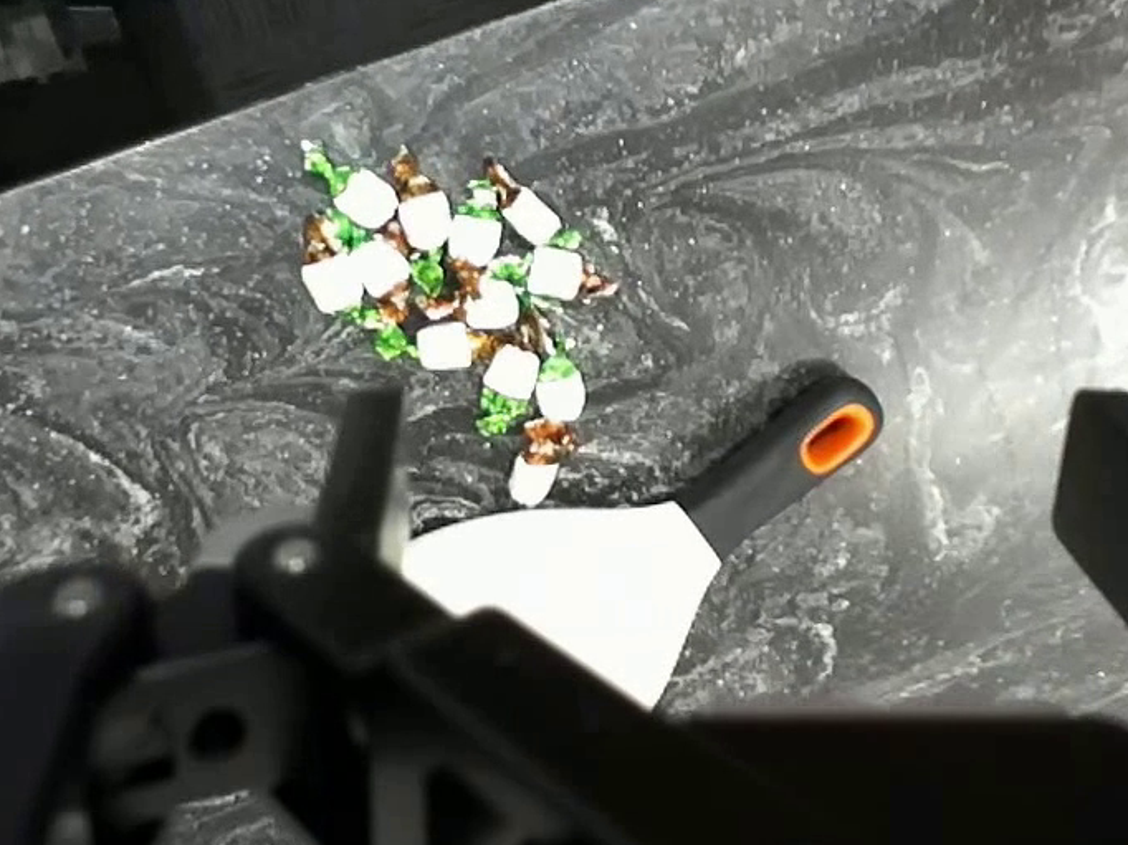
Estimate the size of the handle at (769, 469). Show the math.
Real size ≈ 9.6 cm
Opposite edges: (696, 526), (871, 391)
Size in the image = √((871 - 696)² + (526 - 391)²) = 221 px
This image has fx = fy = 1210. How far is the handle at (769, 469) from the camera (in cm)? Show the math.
Distance = focal length × real size / size in the image = 1210 × 9.6 / 221 = 52.6 cm
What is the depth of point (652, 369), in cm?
54.2
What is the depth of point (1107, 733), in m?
0.094
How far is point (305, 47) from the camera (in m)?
1.446
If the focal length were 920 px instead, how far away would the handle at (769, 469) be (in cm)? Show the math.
Distance = focal length × real size / size in the image = 920 × 9.6 / 221 = 40.0 cm
